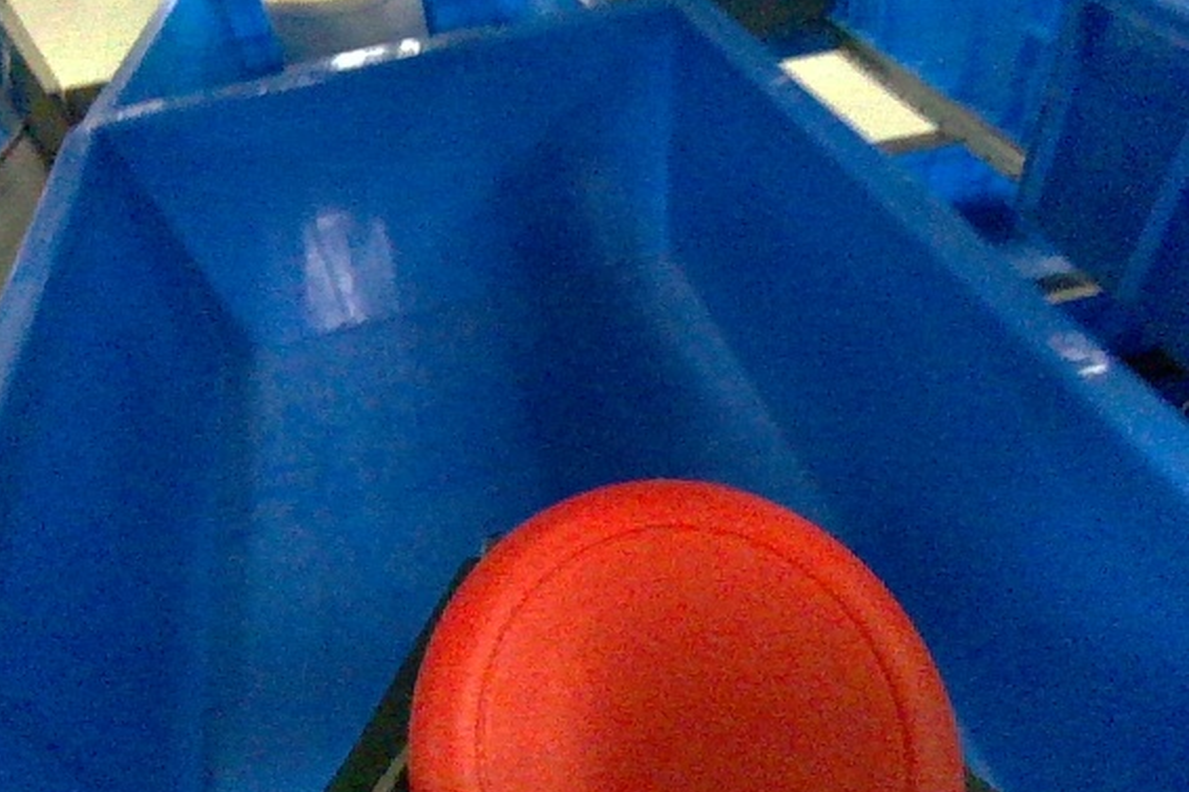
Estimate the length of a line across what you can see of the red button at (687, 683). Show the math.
True size ≈ 4.0 cm
Edge pixels: (419, 683), (942, 683)
Size in the image = 942 − 419 = 523 px
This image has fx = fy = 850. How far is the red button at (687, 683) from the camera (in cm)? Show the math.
Distance from the camera = focal length × true size / size in the image = 850 × 4.0 / 523 = 6.5 cm
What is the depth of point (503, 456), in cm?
48.4
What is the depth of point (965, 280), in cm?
27.4
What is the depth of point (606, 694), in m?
0.062
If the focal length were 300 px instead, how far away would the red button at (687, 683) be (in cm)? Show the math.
Distance from the camera = focal length × true size / size in the image = 300 × 4.0 / 523 = 2.3 cm
